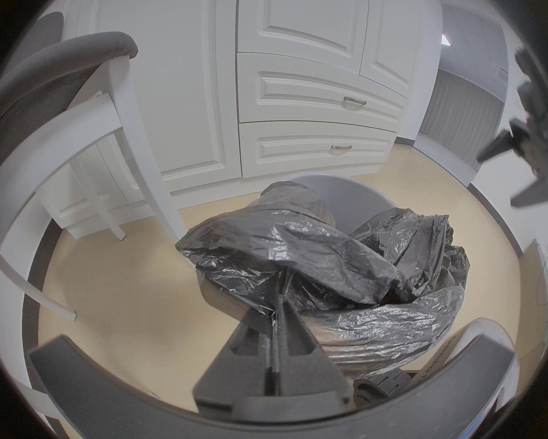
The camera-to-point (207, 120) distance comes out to 0.33 m.
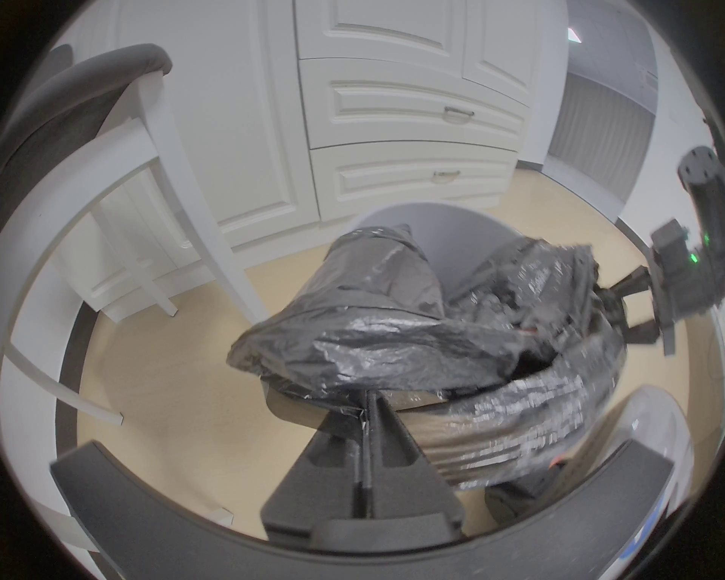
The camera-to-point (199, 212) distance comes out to 0.14 m.
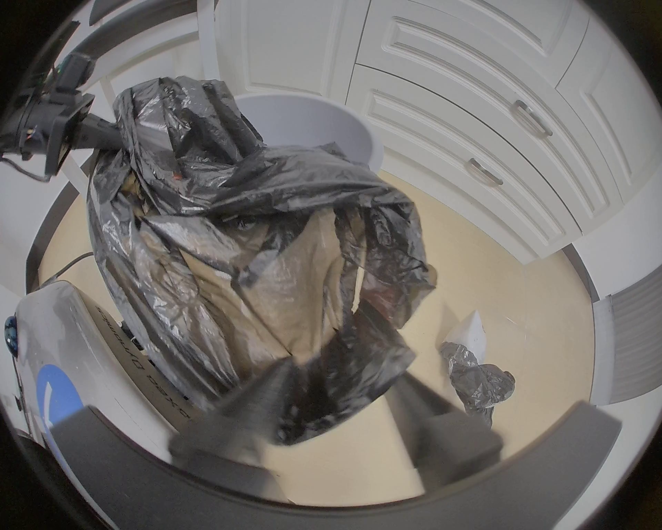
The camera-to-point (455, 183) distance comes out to 0.40 m.
